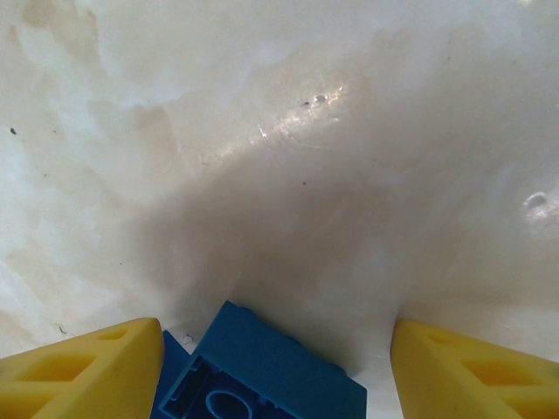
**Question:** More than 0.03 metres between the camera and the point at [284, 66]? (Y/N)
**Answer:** Y

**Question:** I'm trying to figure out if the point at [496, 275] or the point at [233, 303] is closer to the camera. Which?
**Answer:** point at [496, 275]

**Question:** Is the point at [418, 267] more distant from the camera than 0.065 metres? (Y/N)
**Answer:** Y

